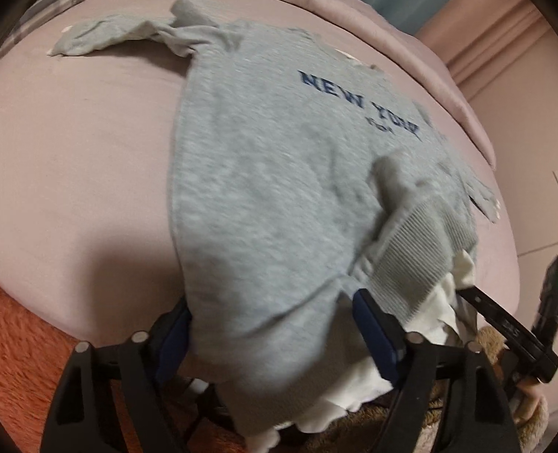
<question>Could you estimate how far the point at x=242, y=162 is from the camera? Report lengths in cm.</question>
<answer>roughly 13.1 centimeters</answer>
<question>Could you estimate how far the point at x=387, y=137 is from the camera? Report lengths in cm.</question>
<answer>roughly 22.3 centimeters</answer>
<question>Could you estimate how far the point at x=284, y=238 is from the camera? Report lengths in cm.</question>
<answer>roughly 12.1 centimeters</answer>
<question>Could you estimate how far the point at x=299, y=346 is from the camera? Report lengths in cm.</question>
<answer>roughly 9.8 centimeters</answer>
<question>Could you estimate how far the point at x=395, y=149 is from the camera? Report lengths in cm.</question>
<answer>roughly 21.8 centimeters</answer>
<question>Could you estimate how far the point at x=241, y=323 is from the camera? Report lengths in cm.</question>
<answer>roughly 9.5 centimeters</answer>
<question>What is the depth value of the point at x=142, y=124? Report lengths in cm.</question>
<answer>roughly 12.0 centimeters</answer>
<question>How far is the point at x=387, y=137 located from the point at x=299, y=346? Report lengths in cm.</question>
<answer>roughly 23.4 centimeters</answer>
